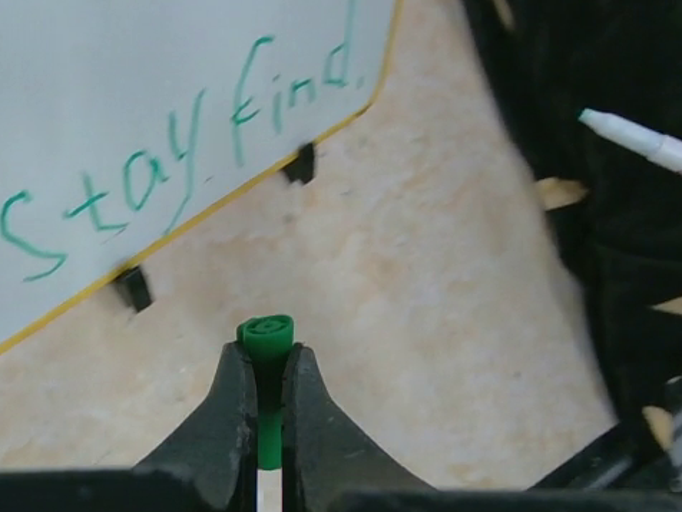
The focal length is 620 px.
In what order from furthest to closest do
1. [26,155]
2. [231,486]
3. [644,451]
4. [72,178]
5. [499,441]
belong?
[644,451] → [499,441] → [72,178] → [26,155] → [231,486]

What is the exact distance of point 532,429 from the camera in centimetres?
53.5

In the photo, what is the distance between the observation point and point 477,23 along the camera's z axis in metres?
0.61

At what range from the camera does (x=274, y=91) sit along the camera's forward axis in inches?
14.44

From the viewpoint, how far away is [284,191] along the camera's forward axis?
17.68 inches

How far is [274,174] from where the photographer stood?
1.469ft

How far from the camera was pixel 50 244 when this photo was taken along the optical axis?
28.5cm

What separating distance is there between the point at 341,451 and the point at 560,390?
0.53 m

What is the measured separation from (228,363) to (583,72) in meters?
0.52

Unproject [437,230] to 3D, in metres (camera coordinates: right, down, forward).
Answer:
(0.079, -0.021, 0.530)

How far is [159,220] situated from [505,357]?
328 millimetres

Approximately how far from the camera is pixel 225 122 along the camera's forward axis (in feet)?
1.13

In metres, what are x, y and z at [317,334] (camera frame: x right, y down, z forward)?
(-0.018, 0.056, 0.434)

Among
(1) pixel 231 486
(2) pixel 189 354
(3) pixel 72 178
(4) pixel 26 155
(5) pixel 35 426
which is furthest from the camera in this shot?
(2) pixel 189 354

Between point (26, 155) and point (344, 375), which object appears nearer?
point (26, 155)

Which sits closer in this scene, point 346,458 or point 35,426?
point 346,458

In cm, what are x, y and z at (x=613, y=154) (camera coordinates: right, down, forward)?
(23.1, -8.6, 56.0)

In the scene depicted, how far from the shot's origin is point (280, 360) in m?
0.14

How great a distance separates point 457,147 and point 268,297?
0.818 ft

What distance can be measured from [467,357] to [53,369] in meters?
0.32

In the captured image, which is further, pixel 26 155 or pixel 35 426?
pixel 35 426

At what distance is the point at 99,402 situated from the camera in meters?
0.34

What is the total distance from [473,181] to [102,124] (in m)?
0.37
